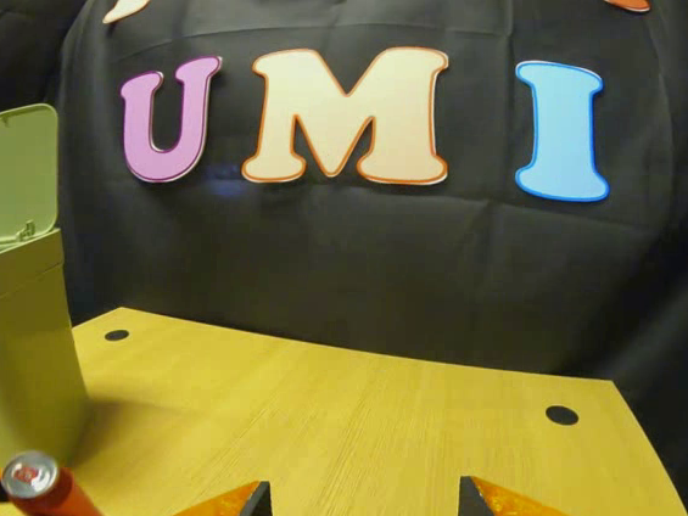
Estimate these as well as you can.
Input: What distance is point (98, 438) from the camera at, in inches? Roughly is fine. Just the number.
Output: 14
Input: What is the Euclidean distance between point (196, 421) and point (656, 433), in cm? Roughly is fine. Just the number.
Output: 92
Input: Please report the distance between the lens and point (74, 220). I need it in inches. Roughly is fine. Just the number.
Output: 32
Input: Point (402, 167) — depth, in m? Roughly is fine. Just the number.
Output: 0.62
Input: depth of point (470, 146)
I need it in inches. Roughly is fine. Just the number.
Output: 23
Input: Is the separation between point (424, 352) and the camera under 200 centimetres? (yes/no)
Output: Yes.
